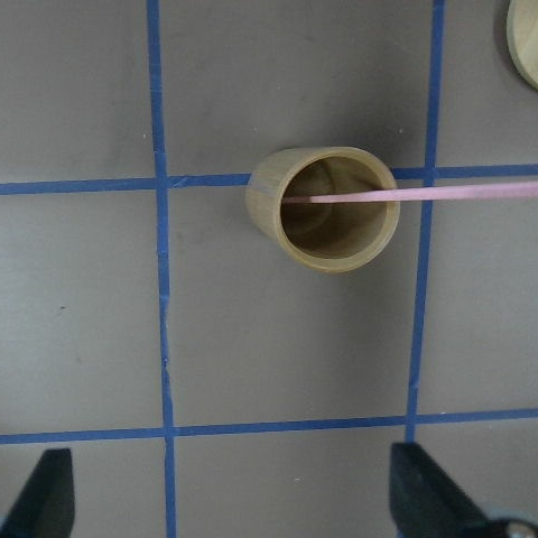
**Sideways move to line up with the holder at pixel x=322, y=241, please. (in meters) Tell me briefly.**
Approximately 0.094 m right.

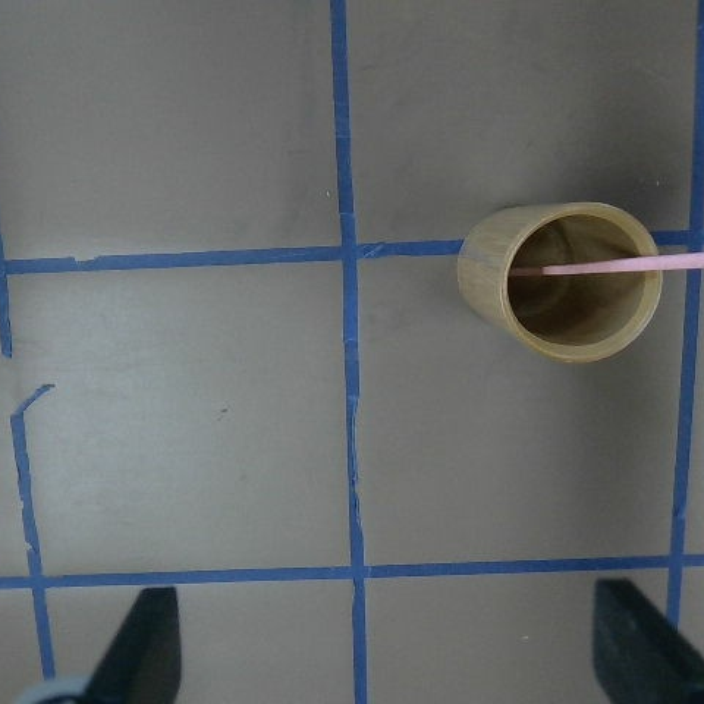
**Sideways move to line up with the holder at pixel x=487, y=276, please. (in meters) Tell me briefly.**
Approximately 0.074 m right.

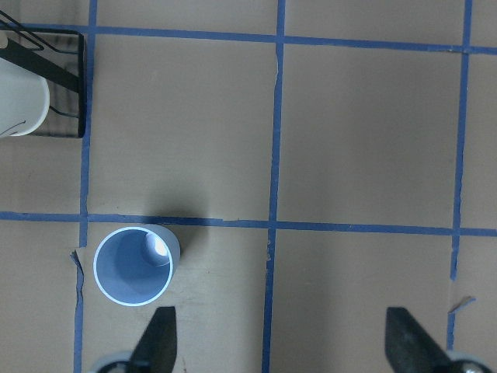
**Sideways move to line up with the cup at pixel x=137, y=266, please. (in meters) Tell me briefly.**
Approximately 0.152 m left.

